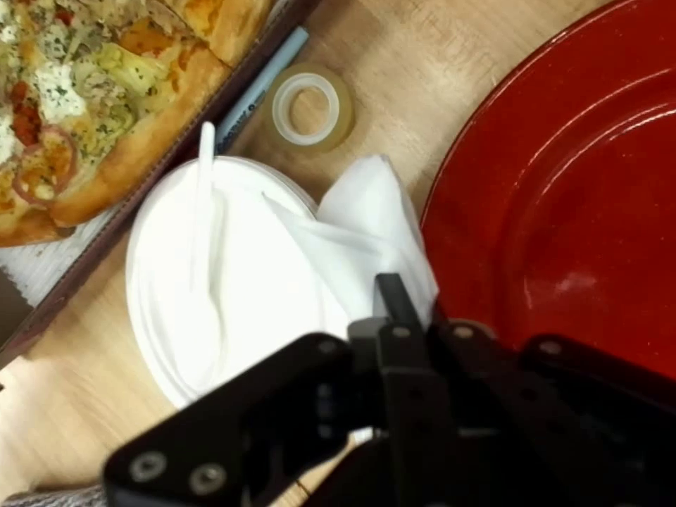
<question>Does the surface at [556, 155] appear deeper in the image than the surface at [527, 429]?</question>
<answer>Yes.</answer>
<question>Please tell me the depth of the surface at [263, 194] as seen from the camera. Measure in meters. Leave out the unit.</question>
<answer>0.269</answer>
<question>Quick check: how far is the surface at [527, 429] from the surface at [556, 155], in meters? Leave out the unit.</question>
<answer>0.184</answer>
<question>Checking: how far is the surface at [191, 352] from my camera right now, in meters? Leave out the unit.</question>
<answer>0.302</answer>
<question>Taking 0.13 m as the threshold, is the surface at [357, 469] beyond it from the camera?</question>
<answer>No.</answer>
